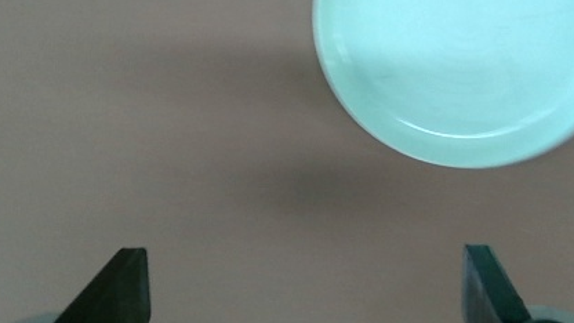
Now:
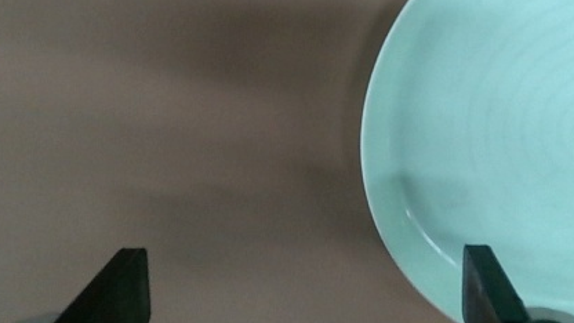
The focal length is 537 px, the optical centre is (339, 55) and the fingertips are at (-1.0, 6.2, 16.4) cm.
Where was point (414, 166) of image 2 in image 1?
[356, 50]
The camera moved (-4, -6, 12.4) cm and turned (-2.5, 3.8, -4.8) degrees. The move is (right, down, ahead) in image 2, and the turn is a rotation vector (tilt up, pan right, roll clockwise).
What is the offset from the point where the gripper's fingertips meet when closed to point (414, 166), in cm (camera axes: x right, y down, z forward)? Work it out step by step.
Match in image 1: (356, 50)
Lens distortion: small
With the camera's turn undone = (356, 50) rotated by (2.5, -3.8, 4.8) degrees = (322, 27)
Shift in y = 27 - 166 = -139 px
Pixels from centre = 27 - 55 = -28 px
Depth = (focal length * move down - pixels from centre * move ahead) / shift = (537 * (-6) - (-28) * 12.4) / (-139) = (-3222 - (-347.2)) / (-139) = -2874.8 / (-139) = 20.7 cm
Right of the camera = (x - centre x) * depth / focal length = (414 - 339) * 20.7 / 537 = 2.9 cm
Down from the camera = (y - centre y) * depth / focal length = (166 - 55) * 20.7 / 537 = 4.3 cm
Offset = (right, down, depth) - fingertips = (2.9, 4.3, 20.7) - (-1.0, 6.2, 16.4) = (3.9, -1.9, 4.3) cm
If I closed now, would that point be between the fingertips? no
